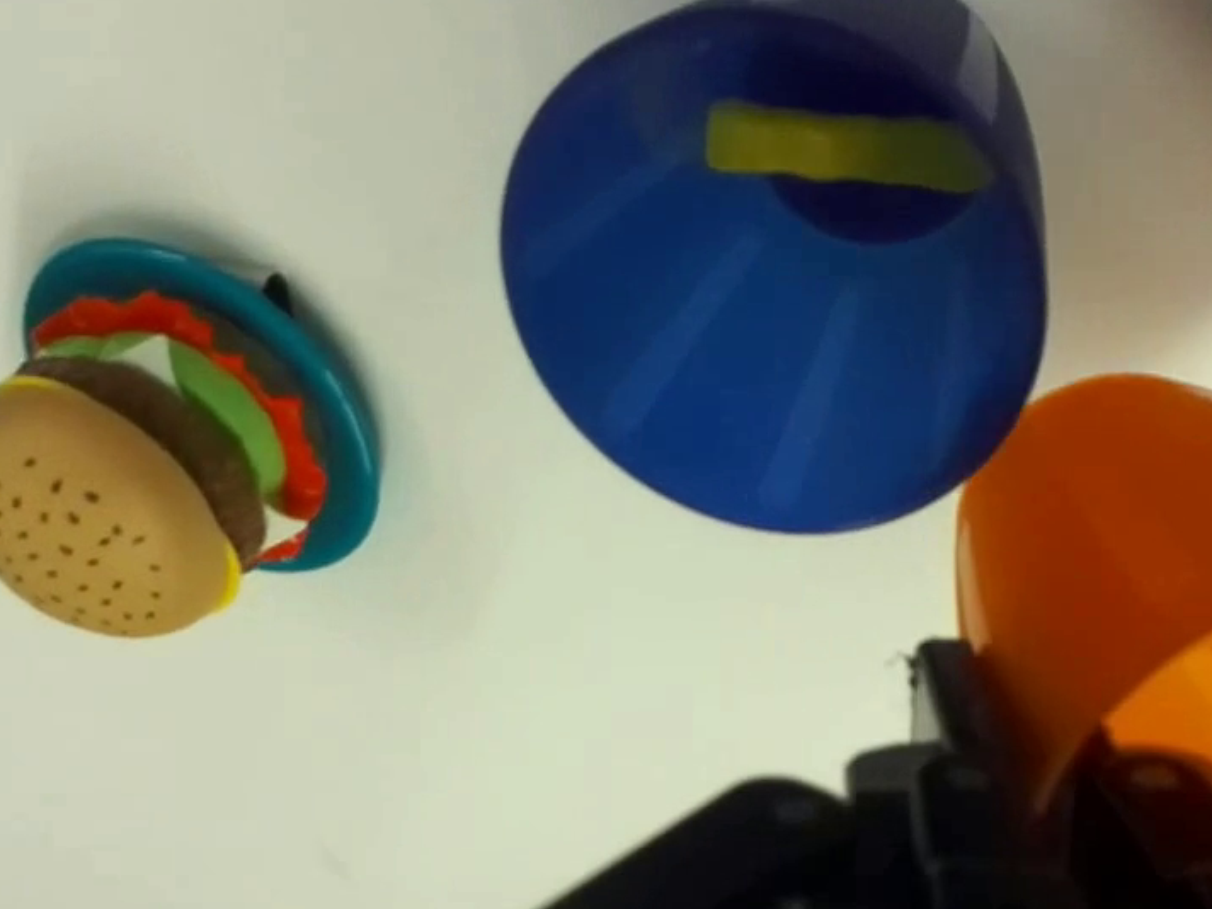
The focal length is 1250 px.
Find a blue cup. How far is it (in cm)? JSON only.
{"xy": [720, 385], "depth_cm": 20.1}
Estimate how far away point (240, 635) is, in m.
0.385
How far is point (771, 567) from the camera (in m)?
0.309
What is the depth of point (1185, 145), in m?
0.220
